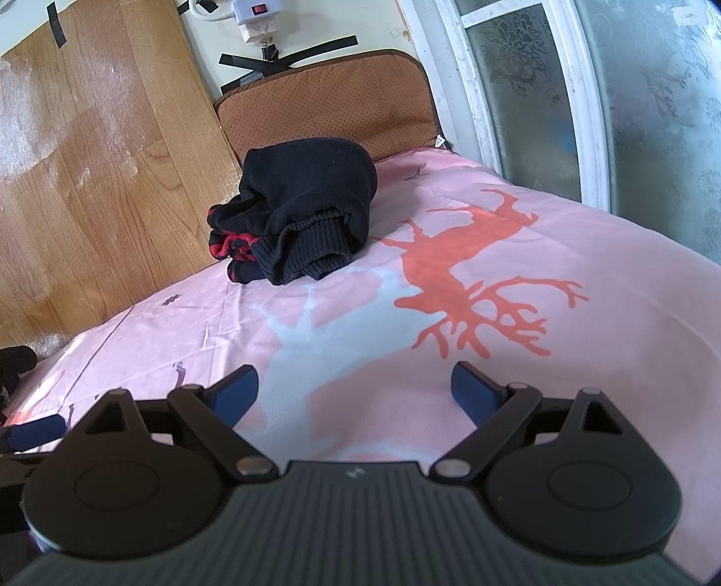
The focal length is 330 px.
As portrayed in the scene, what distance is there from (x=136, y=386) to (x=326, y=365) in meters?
0.181

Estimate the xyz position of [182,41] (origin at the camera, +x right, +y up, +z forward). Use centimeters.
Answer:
(-25.8, 36.9, 34.2)

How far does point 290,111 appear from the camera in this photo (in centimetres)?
43.4

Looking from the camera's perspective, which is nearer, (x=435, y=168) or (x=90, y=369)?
(x=90, y=369)

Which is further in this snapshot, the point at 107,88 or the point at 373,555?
the point at 107,88

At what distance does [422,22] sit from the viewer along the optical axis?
405 mm

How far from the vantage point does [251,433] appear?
0.516ft

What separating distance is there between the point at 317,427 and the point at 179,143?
45.0 centimetres

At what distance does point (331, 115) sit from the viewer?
45.5 cm

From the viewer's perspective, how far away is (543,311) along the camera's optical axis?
0.160m

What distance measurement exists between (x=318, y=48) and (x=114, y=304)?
538 mm

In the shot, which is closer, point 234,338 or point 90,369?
point 234,338

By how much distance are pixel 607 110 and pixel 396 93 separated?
13.24 inches

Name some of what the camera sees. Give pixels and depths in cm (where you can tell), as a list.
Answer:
- white-framed frosted window (586,112)
- white power strip (259,17): 32.9 cm
- brown cushion (325,104): 44.5 cm
- orange deer (435,272): 22.9 cm
- dark sweater (306,211): 28.9 cm

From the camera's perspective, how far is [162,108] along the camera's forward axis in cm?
37.7

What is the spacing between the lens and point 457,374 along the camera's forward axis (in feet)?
0.410

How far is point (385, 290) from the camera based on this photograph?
0.764ft

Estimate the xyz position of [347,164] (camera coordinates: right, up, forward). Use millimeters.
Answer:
(-7, 127, 326)
